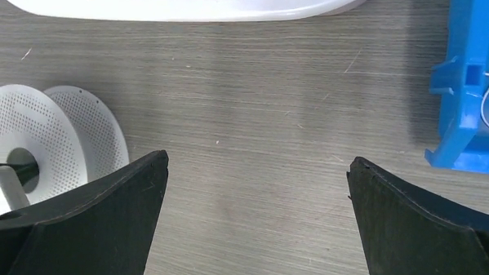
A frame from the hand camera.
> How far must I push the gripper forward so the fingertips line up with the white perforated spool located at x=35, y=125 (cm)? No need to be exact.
14 cm
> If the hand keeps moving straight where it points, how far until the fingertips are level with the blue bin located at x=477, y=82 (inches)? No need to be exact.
2 in
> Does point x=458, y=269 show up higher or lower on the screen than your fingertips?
lower
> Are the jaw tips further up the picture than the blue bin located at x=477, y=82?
no
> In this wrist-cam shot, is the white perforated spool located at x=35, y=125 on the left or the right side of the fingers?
left
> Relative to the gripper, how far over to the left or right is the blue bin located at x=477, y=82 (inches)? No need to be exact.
right: 5 in
